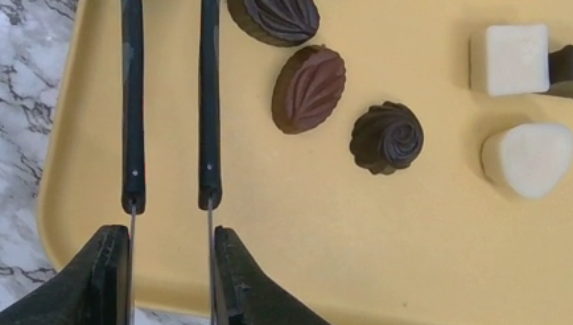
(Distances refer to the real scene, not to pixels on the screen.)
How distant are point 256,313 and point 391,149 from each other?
0.506ft

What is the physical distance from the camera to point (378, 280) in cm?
25.5

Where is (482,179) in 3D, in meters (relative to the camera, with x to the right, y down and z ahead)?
(0.083, 0.007, 0.265)

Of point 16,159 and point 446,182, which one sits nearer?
point 16,159

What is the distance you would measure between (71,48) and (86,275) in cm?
12.0

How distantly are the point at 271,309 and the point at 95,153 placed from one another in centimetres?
14.2

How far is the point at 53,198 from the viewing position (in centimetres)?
20.3

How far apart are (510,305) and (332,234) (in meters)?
0.094

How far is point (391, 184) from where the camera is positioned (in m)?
0.252

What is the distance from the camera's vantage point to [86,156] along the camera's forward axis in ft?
0.685

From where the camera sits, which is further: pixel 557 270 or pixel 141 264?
pixel 557 270

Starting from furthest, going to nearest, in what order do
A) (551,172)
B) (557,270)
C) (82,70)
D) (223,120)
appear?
1. (557,270)
2. (551,172)
3. (223,120)
4. (82,70)

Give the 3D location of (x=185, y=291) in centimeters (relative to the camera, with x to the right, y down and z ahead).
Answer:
(-4.1, 5.2, 22.7)

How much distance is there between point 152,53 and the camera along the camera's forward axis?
0.213 m

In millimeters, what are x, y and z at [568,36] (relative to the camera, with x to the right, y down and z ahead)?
(119, -54, 269)

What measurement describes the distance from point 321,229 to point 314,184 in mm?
19

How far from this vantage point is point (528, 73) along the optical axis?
24.6 centimetres

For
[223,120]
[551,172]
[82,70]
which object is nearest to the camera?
[82,70]

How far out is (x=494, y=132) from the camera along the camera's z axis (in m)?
0.264

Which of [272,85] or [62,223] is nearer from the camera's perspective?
[62,223]

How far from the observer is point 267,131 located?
23.2 centimetres

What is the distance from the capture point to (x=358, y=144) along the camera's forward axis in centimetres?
24.1

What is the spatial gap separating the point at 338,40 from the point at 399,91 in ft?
0.112
